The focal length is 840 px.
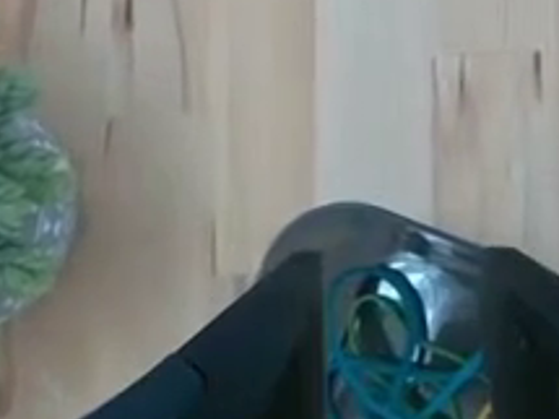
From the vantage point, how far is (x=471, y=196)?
293 mm

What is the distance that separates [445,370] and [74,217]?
0.15 m

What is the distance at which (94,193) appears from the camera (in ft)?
1.12

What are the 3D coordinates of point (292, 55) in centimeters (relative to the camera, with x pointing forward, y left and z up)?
(32.0, -0.5, 5.9)

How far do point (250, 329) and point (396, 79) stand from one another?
0.24m

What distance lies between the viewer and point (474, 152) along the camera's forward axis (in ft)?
0.96

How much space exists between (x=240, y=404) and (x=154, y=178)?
0.892 ft

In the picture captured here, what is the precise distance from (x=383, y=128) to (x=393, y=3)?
0.05 m

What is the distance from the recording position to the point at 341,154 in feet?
1.02

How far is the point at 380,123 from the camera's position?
1.004ft

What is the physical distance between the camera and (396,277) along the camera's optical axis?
29.3 cm

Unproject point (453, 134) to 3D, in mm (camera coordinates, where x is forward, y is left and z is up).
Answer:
(297, -63, 27)

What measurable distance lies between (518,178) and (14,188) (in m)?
0.16

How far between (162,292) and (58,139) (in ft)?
0.26

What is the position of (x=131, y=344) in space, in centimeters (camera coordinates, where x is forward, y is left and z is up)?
(33.1, 5.6, -5.1)

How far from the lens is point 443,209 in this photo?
296 millimetres

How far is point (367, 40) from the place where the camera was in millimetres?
310

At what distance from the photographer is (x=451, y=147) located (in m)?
0.30
